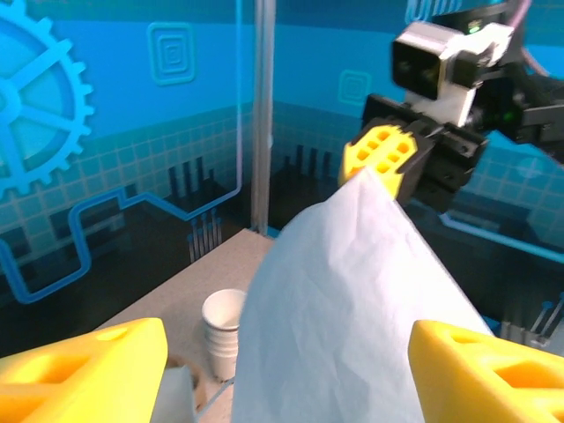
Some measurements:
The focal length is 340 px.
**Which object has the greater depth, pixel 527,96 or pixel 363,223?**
Pixel 527,96, by depth.

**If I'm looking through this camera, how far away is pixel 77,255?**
Roughly 661 millimetres from the viewpoint.

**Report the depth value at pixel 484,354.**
Approximately 69 millimetres.

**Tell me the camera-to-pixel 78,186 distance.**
622 millimetres, roughly.

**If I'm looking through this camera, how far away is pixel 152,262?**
827 millimetres from the camera.

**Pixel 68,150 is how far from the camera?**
Approximately 588 millimetres.

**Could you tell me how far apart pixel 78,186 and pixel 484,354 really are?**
Looks like 693 millimetres.

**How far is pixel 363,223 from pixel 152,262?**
718 millimetres

